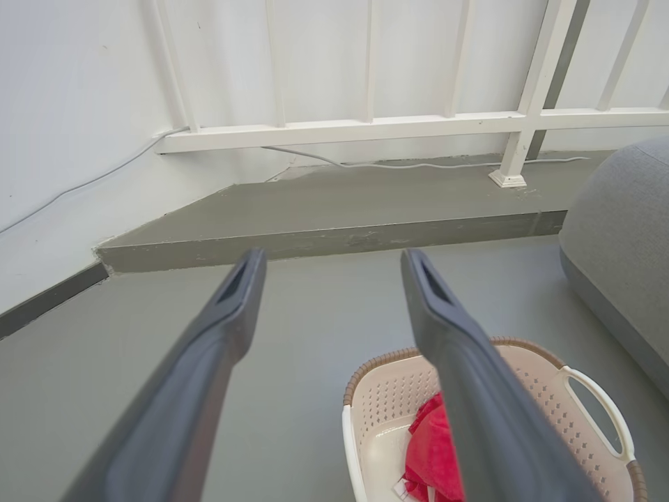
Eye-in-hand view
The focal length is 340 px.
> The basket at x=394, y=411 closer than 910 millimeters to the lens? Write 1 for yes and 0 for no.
1
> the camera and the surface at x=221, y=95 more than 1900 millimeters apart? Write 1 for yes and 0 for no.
0
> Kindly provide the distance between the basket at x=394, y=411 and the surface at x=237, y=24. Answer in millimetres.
843
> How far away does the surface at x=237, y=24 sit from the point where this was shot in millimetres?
737
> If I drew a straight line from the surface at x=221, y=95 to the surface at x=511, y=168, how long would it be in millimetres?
753
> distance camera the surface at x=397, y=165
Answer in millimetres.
1000
